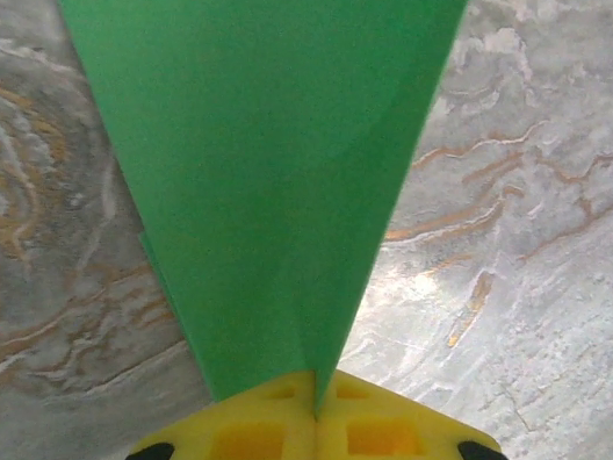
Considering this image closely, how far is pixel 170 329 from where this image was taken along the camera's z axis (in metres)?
0.10

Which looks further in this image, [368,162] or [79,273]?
[368,162]

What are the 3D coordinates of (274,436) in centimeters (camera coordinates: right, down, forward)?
(-0.5, 3.2, 7.0)

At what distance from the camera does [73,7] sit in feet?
0.27

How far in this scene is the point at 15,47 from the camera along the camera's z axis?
0.268 ft

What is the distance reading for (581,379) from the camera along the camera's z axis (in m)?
0.15

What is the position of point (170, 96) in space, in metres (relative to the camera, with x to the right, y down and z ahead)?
(-0.027, -0.027, 0.091)

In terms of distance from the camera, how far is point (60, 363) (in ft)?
0.30

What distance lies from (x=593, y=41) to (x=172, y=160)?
5.11 inches

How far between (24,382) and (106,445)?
0.070 ft

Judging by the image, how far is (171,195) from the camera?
94 millimetres

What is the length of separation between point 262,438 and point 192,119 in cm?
6.2

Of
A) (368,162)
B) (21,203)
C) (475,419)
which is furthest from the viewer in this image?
(475,419)

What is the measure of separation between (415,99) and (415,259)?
1.61 inches

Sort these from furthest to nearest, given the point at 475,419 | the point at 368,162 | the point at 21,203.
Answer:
1. the point at 475,419
2. the point at 368,162
3. the point at 21,203

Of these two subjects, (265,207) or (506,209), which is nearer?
(265,207)

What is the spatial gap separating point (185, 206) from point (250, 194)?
14 mm

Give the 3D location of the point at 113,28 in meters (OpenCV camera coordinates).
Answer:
(-0.037, -0.039, 0.086)

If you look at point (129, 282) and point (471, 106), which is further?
point (471, 106)

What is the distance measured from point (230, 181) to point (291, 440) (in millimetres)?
54

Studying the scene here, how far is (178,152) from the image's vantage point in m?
0.09

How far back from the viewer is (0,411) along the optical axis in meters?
0.09

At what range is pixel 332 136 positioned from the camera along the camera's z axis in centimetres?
10.6
